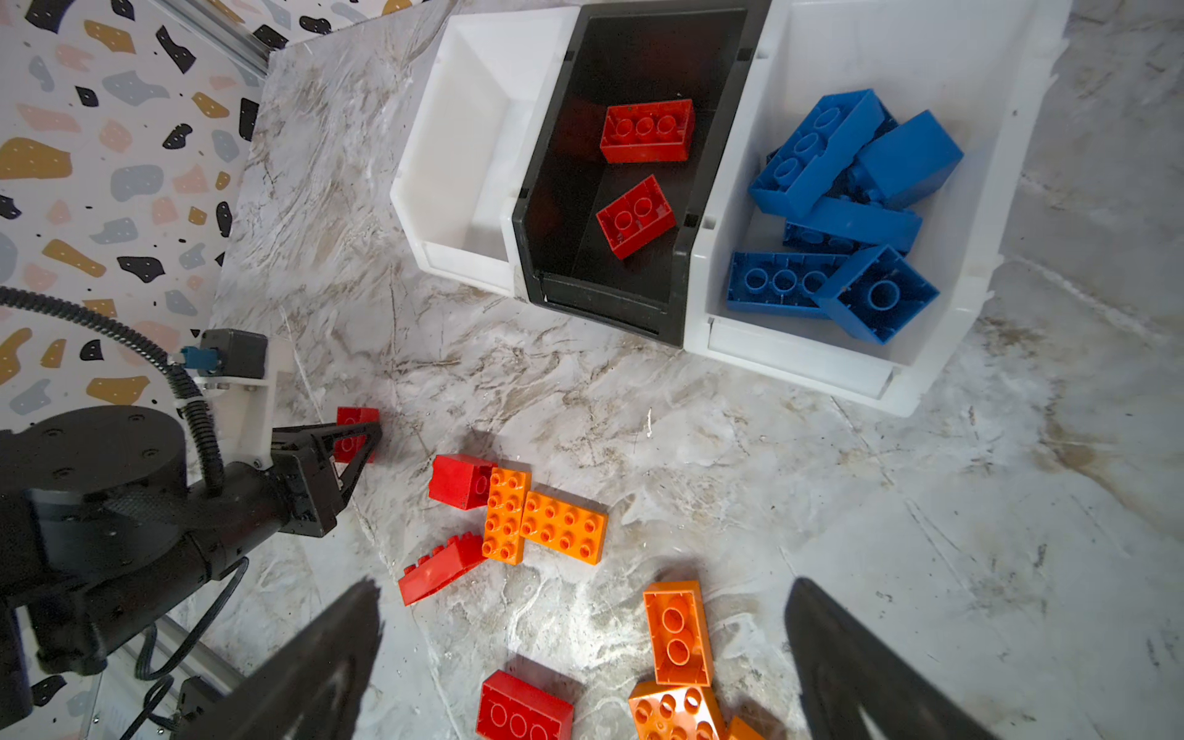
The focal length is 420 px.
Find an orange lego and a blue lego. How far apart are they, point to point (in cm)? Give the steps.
Orange lego: at (684, 666), depth: about 24.6 cm
Blue lego: at (774, 281), depth: about 25.2 cm
Difference across the image: about 22.2 cm
Depth difference = 25.2 - 24.6 = 0.6 cm
Distance = sqrt(difference across the image^2 + depth difference^2) = sqrt(22.2^2 + 0.6^2) = 22.2 cm
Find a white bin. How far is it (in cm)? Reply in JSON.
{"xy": [959, 57], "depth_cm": 20.6}
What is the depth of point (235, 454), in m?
0.29
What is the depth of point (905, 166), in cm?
22.2
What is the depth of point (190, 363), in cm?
26.8
